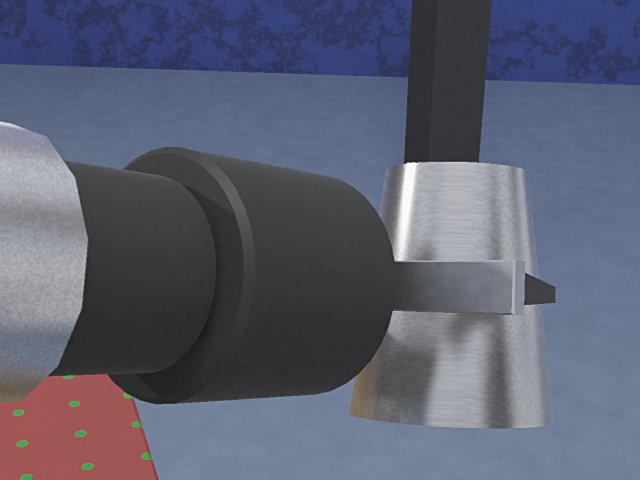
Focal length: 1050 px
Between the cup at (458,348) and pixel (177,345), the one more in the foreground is pixel (177,345).
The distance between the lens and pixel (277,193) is 0.26 m.
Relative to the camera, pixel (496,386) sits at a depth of 0.33 m.
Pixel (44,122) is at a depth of 3.06 m.
